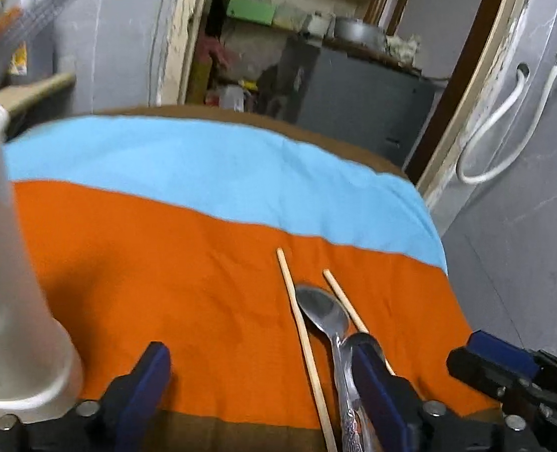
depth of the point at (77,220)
Roughly 0.182 m.

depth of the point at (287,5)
Roughly 1.493 m.

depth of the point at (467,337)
Roughly 0.220 m.

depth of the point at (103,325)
Roughly 0.140 m.

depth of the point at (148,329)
Roughly 0.147 m.

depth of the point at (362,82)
Roughly 0.940 m.

